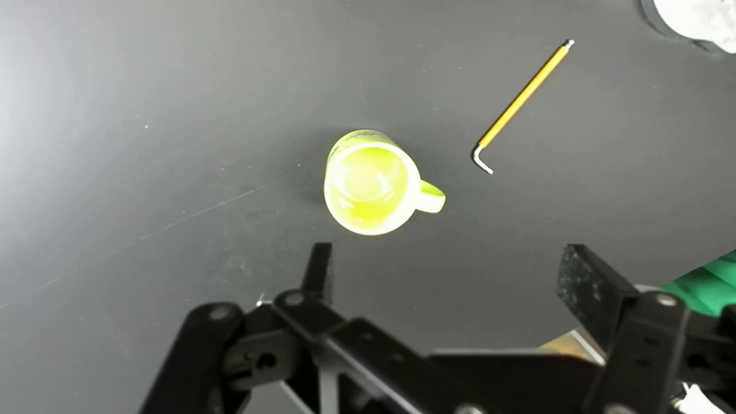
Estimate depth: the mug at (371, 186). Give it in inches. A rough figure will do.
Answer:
18in
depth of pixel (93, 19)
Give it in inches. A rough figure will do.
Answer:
16in
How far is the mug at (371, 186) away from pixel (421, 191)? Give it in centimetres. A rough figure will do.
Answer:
7cm
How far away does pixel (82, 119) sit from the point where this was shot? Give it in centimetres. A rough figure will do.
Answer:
43cm
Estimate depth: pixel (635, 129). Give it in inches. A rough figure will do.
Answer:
19in
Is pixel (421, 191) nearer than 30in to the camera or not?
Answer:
yes
